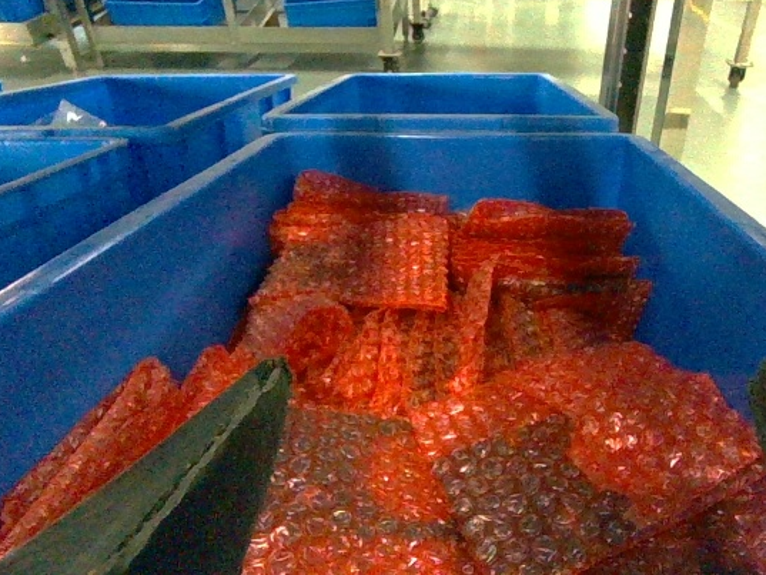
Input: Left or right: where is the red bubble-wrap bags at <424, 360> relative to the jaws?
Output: left
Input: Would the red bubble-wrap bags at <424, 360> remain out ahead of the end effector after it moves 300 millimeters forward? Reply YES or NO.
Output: NO
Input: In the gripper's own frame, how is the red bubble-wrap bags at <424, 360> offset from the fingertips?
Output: left by 36 millimeters, down by 160 millimeters, forward by 182 millimeters
